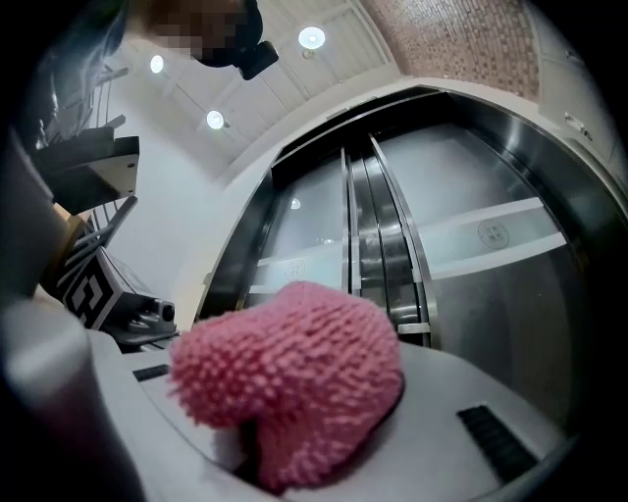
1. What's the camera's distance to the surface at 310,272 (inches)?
27.5 inches
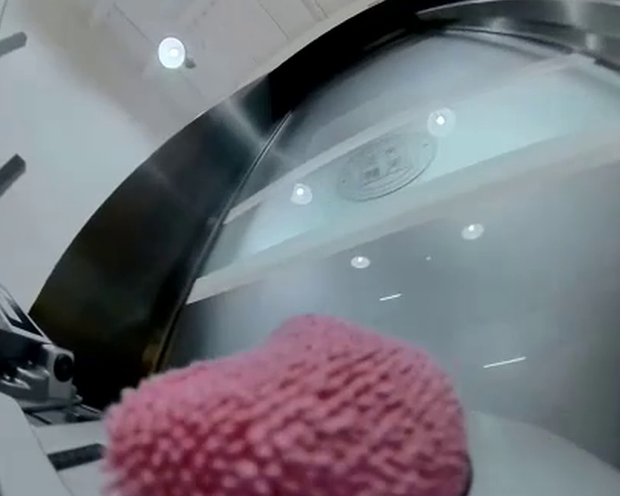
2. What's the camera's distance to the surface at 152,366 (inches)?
13.5 inches
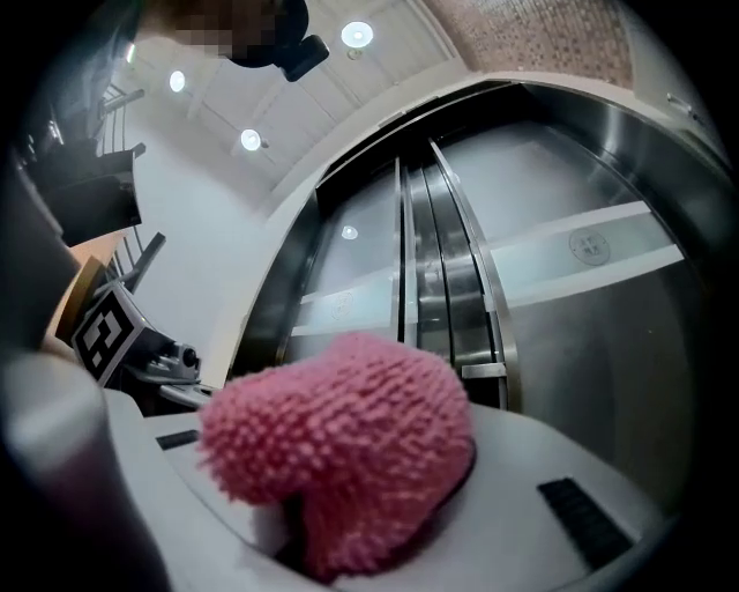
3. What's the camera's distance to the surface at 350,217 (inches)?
42.0 inches
